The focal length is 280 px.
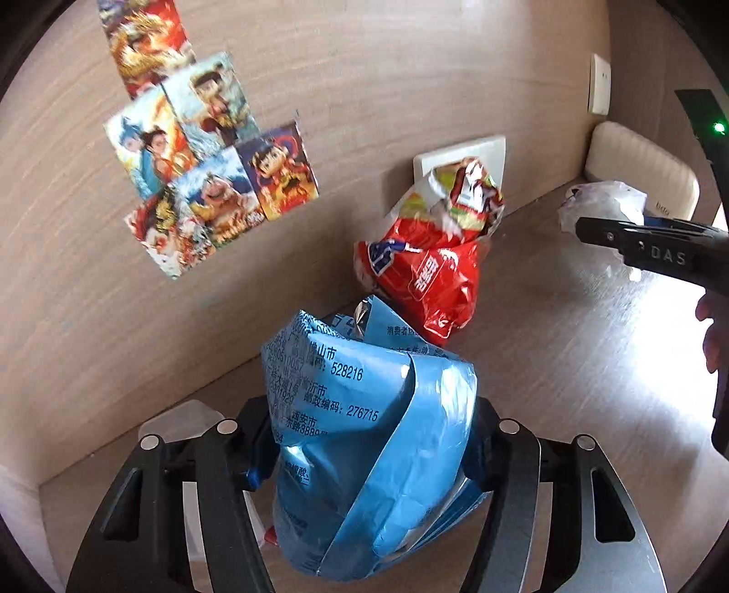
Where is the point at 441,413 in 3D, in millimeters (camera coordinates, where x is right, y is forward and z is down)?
(20, 69, 29)

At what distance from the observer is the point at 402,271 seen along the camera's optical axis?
10.9cm

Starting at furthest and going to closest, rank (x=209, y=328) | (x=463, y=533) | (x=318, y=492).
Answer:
(x=209, y=328) > (x=463, y=533) > (x=318, y=492)

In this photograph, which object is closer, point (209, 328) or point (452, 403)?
point (452, 403)

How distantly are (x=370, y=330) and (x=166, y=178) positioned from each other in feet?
0.325

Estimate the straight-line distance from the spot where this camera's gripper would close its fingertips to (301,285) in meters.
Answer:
0.065

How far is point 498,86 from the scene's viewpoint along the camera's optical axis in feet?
0.420

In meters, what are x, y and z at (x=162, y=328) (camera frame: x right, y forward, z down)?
(-0.108, 0.121, 0.012)

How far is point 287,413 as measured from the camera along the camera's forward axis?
6.7cm

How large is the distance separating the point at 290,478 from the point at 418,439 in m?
0.041

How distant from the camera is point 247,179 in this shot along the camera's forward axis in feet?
0.341

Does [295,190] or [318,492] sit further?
[295,190]

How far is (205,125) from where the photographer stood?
79 millimetres

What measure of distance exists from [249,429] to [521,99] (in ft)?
0.836

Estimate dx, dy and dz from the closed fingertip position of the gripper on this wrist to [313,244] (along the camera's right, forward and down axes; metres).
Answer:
(-0.027, 0.014, -0.067)

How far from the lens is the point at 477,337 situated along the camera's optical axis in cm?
15.8

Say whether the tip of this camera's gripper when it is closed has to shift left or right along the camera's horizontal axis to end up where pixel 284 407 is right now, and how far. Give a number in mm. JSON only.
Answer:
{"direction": "left", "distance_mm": 21}

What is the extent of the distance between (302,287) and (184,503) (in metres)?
0.154

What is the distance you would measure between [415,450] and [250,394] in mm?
124

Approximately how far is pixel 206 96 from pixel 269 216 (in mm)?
64

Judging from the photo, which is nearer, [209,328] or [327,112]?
[327,112]

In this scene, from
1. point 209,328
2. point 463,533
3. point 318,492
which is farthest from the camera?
point 209,328

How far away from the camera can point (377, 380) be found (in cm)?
6.6

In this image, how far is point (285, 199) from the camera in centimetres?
12.0

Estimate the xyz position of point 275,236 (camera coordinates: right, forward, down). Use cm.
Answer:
(-4.4, 13.0, -3.3)

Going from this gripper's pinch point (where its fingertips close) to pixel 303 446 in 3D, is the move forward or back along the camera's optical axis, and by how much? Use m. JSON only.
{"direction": "back", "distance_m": 0.062}

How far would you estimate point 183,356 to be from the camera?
140 millimetres
